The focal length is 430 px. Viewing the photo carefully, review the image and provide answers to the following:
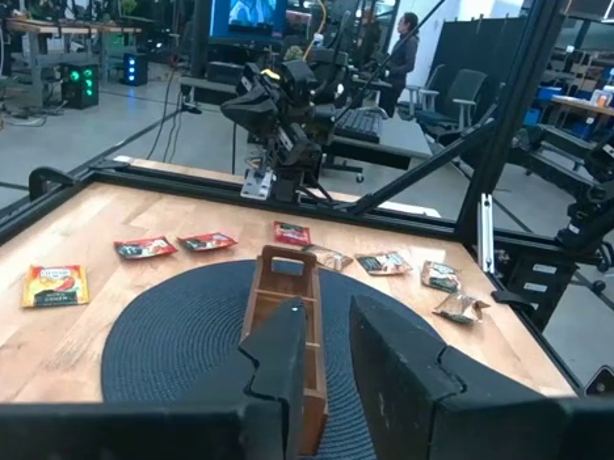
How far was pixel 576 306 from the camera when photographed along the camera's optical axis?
2444 mm

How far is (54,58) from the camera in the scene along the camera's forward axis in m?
4.123

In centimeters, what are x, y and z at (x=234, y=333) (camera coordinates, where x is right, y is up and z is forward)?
(-8.1, -11.4, 46.3)

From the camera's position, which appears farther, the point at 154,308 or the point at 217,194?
the point at 217,194

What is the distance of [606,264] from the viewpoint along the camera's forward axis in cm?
86.2

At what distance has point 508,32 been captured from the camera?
12.011 ft

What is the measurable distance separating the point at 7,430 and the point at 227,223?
69.3 cm

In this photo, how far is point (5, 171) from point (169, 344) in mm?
3009

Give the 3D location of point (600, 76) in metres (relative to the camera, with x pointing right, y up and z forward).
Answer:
(2.884, 1.514, 4.319)

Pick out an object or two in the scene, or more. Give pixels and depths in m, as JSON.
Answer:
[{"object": "tray", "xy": [286, 283], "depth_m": 0.531}]

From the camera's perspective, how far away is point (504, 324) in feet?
1.938

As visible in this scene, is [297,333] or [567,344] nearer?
[297,333]

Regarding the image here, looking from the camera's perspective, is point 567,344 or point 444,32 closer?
point 567,344

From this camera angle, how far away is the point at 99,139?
12.057ft

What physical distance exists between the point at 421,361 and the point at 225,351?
0.393 metres

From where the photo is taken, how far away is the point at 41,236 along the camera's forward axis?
1.867ft

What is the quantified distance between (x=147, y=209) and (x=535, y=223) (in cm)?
338.0

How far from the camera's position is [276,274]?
536 mm
